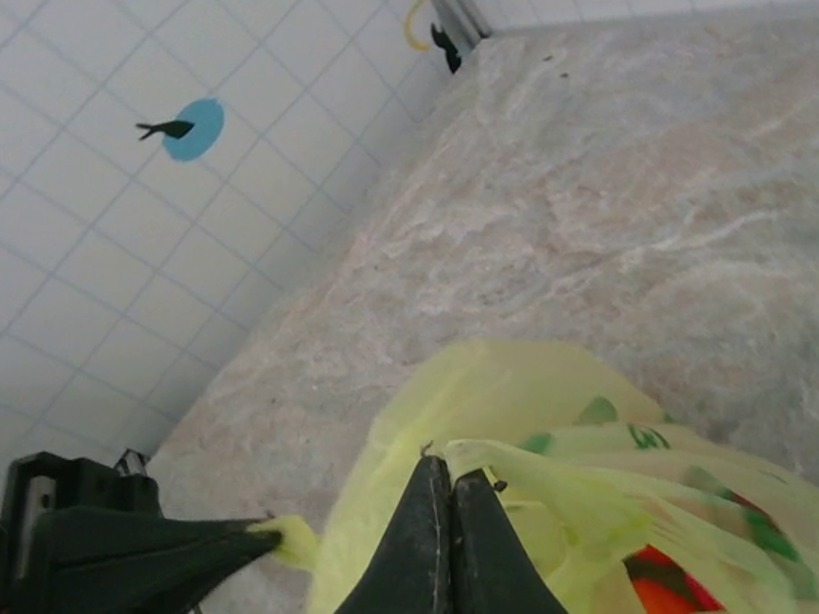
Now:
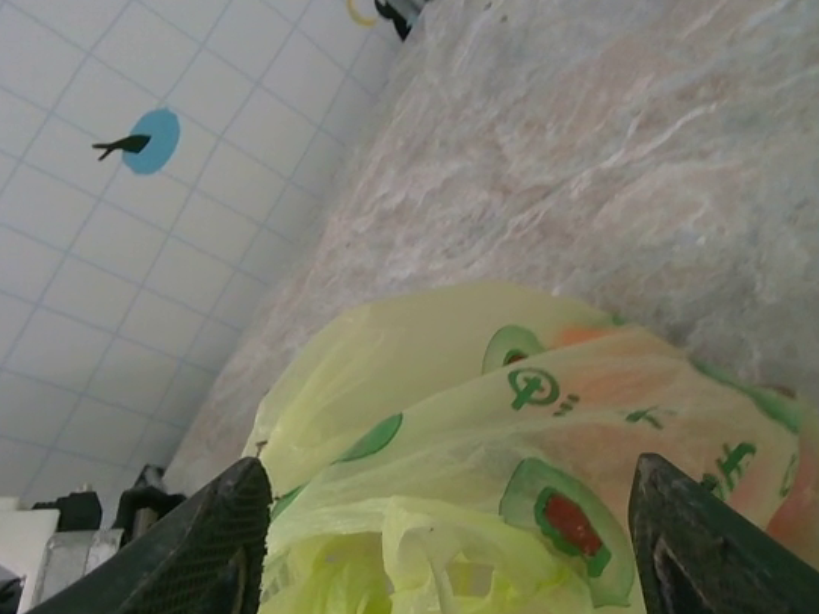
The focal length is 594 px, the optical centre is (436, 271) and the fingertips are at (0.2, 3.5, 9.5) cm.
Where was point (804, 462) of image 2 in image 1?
out of view
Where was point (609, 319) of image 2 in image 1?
[656, 403]
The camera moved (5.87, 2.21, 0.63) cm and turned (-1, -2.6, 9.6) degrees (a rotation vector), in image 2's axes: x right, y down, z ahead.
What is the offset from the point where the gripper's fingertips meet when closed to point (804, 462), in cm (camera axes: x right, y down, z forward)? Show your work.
Same point in image 1: out of view, so can't triangulate
Depth by eye ≈ 25.6 cm
Right of the camera ≈ 16.1 cm
Down from the camera ≈ 8.3 cm
From the fingertips = (right, down, depth) - fingertips = (16.1, 8.3, 25.6) - (0.2, 3.5, 9.5) = (15.9, 4.8, 16.1) cm
Is that point where the fingertips would close? no
